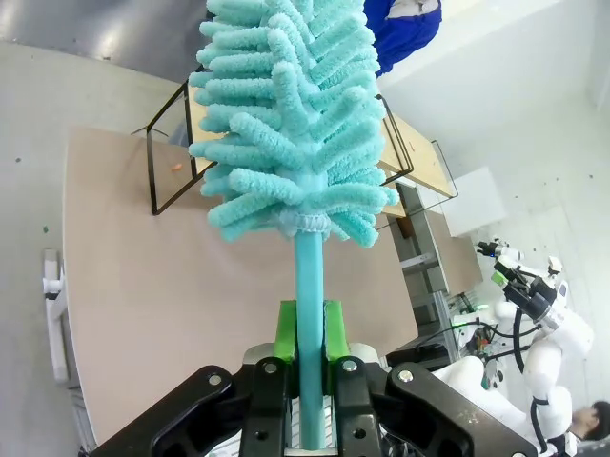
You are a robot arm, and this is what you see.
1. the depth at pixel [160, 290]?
Estimated at 0.582 metres.
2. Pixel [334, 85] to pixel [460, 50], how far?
About 2.489 metres apart.
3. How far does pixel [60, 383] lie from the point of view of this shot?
0.994 metres or so.
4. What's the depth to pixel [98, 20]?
Approximately 1.403 metres.
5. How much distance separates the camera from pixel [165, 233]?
0.627 metres, roughly.
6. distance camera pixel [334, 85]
Pixel [334, 85] sits about 0.119 metres away.
